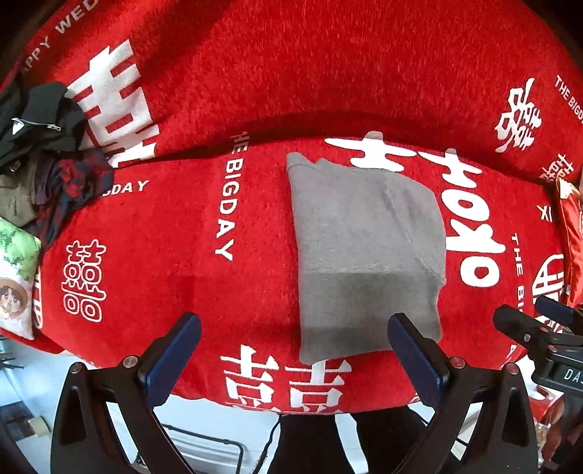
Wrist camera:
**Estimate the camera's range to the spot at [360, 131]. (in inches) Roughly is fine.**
15 inches

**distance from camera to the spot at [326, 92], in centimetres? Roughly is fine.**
28 centimetres

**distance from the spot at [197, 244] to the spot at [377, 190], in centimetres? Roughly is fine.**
31 centimetres

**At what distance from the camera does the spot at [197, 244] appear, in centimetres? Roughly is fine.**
37 centimetres

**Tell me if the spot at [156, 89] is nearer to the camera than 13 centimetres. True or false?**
false

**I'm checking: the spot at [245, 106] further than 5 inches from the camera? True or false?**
true

